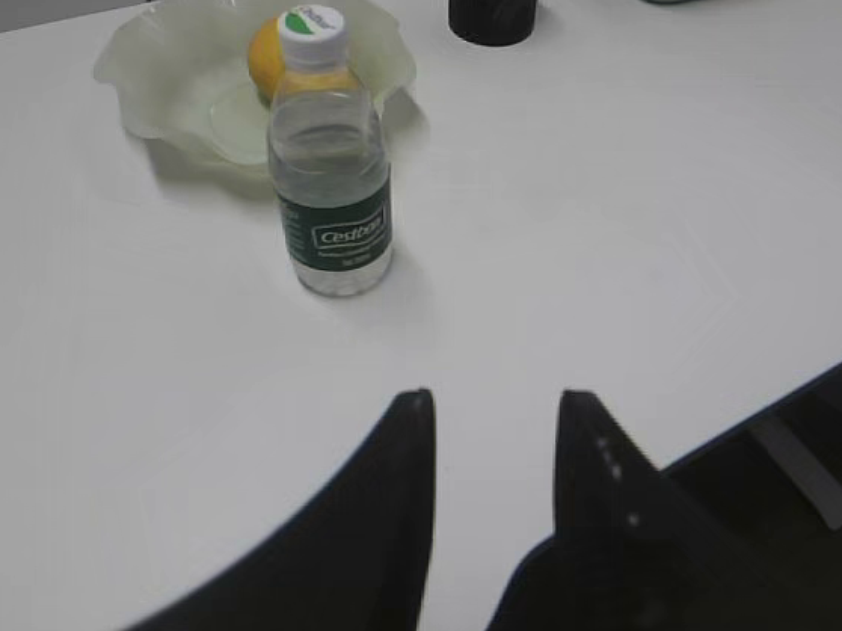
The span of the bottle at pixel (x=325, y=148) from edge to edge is 58 millimetres.
